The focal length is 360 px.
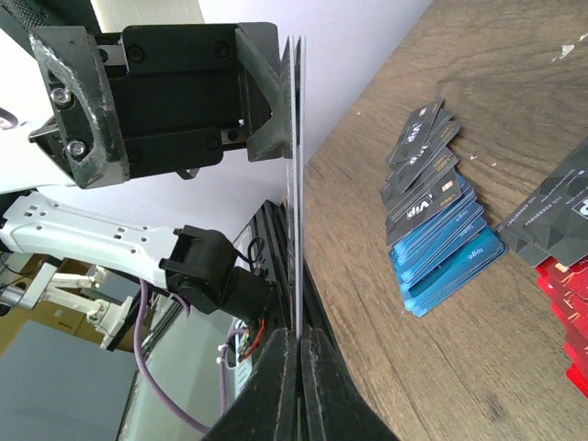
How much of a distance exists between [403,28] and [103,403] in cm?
350.0

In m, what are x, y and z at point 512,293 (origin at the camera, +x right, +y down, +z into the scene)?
(0.145, 0.048, 0.235)

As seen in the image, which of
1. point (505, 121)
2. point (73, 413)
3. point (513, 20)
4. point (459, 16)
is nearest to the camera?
point (505, 121)

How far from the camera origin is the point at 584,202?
21.7 centimetres

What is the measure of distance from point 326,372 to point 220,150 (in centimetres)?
14.6

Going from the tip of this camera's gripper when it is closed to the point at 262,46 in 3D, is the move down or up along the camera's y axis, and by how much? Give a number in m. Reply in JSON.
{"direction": "up", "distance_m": 0.109}

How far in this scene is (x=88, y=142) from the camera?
0.153m

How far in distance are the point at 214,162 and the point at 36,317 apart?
13.930 feet

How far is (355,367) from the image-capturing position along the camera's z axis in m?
0.314

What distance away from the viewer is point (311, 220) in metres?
0.535

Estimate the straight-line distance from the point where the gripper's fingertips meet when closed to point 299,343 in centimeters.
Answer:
1.1

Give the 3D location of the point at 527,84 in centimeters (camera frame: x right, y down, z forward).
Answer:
(21.3, -12.3, 32.0)

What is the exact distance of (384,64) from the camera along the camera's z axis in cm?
61.9

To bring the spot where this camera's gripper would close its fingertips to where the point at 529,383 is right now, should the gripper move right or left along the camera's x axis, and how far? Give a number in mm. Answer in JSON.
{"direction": "right", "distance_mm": 133}

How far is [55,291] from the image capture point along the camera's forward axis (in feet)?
4.157

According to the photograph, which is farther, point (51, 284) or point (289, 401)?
point (51, 284)

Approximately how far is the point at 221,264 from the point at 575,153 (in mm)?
356

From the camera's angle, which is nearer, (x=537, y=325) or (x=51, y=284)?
(x=537, y=325)

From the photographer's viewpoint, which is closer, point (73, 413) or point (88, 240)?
point (88, 240)

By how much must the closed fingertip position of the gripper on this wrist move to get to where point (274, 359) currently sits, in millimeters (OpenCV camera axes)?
(-5, -5, -21)

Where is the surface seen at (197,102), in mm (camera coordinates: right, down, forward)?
(-48, -60, 182)

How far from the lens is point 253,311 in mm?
467

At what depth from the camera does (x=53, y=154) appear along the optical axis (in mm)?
290

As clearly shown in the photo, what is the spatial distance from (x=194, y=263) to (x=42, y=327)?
385.2 cm

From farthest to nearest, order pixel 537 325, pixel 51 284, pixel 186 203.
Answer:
pixel 51 284 → pixel 186 203 → pixel 537 325

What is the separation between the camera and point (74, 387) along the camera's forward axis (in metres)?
3.004
